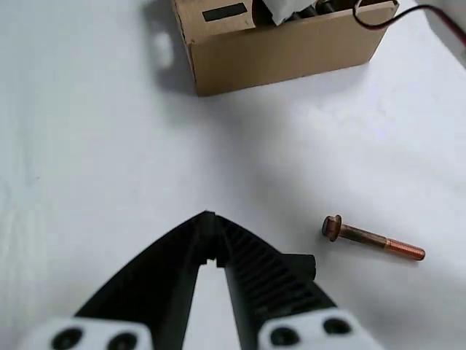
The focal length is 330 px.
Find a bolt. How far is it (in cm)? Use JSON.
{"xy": [371, 239], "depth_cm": 24.2}
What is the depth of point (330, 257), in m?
0.246
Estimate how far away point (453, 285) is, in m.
0.235
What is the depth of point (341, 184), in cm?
27.6
